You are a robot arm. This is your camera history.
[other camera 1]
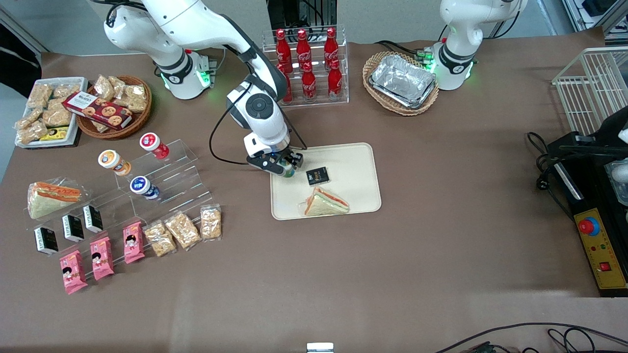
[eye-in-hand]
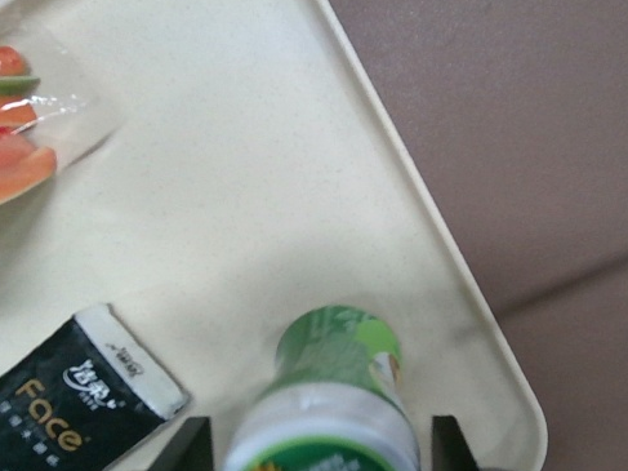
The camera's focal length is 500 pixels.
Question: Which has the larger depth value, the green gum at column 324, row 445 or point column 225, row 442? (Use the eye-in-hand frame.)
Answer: The more distant is point column 225, row 442.

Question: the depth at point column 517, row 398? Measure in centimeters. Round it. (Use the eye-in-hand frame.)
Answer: It's about 20 centimetres away.

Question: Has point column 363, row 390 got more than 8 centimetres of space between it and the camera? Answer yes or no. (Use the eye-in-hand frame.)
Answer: yes

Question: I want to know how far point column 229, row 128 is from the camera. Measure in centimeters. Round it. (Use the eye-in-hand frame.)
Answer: Maybe 20 centimetres.

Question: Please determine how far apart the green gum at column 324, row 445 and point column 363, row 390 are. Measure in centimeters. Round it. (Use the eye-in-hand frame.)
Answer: 2 centimetres

